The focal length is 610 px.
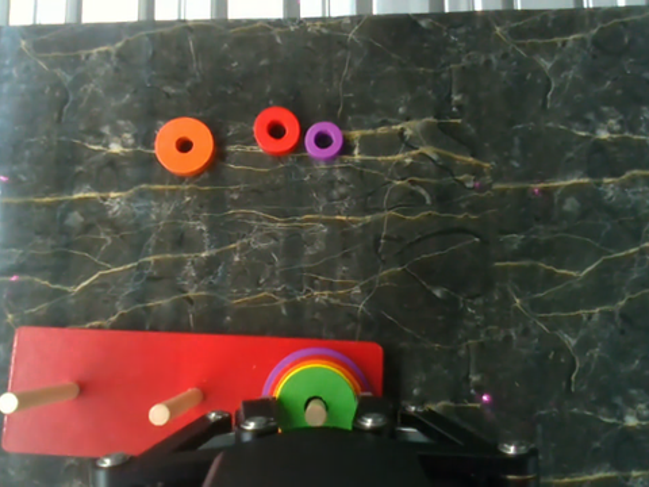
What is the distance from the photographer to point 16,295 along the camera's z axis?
31.3 centimetres

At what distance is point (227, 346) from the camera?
30.2 centimetres

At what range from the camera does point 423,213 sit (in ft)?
1.049

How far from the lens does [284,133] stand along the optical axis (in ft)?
1.070

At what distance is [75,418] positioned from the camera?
0.295 meters

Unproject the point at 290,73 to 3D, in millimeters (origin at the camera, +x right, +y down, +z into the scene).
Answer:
(-19, -92, 331)

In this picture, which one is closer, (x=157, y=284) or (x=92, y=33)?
(x=157, y=284)

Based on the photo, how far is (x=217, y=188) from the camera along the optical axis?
0.321 metres

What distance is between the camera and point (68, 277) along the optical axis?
0.314 meters

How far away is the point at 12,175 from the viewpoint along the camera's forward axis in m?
0.322

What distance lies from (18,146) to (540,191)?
0.276 metres

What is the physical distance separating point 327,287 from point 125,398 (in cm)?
11.2

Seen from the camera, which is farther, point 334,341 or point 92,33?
point 92,33

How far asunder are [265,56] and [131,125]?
0.266ft

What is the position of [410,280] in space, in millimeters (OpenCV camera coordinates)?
(44, 19, 315)

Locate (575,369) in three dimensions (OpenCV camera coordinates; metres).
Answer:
(0.126, 0.064, 0.309)

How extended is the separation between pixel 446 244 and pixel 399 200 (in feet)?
0.110

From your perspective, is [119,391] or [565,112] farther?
[565,112]

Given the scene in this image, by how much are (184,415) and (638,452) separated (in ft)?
0.734

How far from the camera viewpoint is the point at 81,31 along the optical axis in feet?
1.098

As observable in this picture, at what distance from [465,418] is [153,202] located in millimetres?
194
